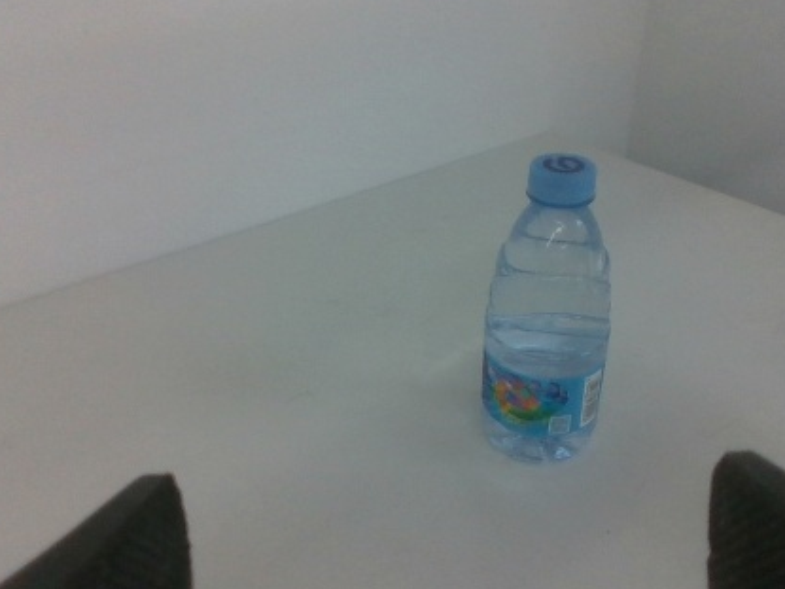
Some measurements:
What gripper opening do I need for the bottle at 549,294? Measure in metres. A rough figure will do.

0.06 m

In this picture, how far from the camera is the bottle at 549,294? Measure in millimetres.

420 mm

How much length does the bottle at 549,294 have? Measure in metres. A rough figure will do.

0.17 m

